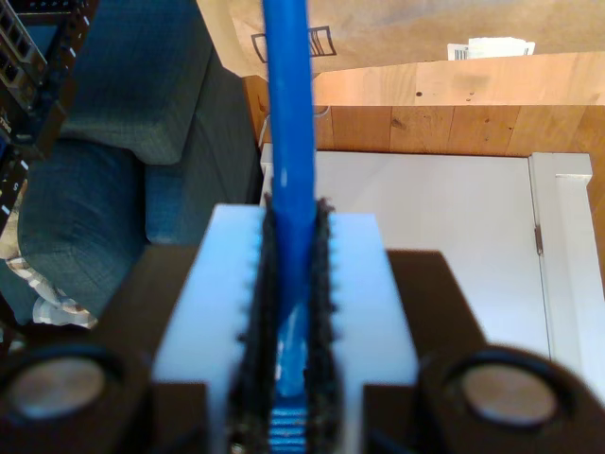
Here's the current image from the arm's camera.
In the depth comparison of pixel [115, 21] and pixel [387, 359], the closer one is pixel [387, 359].
Measured from the camera, pixel [338, 186] is 1998 millimetres away.
Pixel [356, 302] lies at roughly 82 millimetres from the camera.
